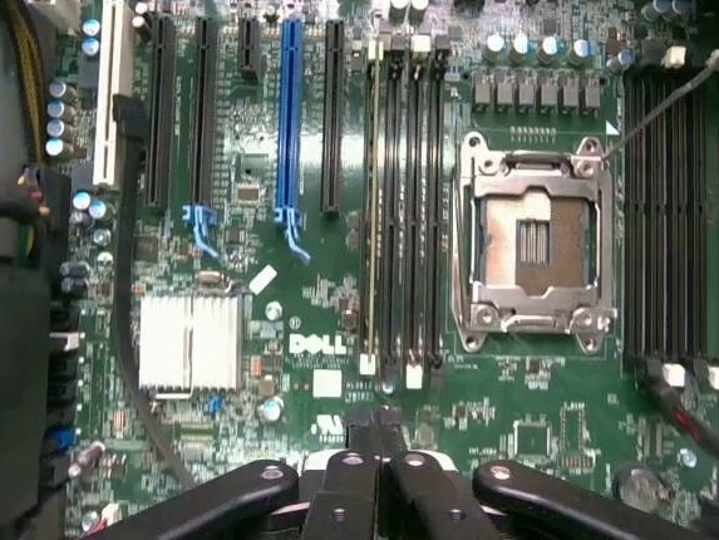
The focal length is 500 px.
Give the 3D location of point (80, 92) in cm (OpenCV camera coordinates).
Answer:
(-13.3, -8.5, 23.2)

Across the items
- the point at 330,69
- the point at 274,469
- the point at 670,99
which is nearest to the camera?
the point at 274,469

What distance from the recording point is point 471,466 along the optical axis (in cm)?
22.9

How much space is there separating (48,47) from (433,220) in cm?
19.7

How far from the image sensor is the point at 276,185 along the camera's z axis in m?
0.224

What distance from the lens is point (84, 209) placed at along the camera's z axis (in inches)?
8.78

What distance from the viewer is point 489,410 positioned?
23.1 centimetres

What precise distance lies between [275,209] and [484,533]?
0.556ft

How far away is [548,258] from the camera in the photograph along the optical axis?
0.762 ft

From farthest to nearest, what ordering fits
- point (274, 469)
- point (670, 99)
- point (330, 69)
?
point (330, 69)
point (670, 99)
point (274, 469)

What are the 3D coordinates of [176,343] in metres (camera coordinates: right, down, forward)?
(-0.083, 0.033, 0.220)

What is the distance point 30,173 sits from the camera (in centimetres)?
20.2

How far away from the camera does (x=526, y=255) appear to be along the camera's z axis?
9.16 inches

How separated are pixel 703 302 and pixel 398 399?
0.150m

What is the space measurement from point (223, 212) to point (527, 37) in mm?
169

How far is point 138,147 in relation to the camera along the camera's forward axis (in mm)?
219

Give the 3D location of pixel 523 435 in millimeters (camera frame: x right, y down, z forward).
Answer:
(77, 77, 231)

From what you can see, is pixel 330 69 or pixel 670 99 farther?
pixel 330 69

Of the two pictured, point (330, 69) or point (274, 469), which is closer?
point (274, 469)

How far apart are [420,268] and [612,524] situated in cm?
15.4

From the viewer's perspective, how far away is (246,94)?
235 mm

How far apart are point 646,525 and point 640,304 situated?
172mm
